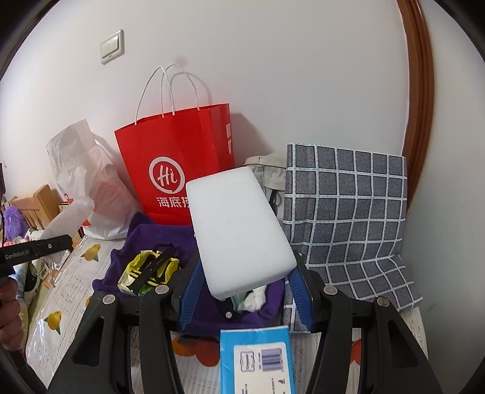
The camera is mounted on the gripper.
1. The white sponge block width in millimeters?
48
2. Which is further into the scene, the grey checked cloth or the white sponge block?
grey checked cloth
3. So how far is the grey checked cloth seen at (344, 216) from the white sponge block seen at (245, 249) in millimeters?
258
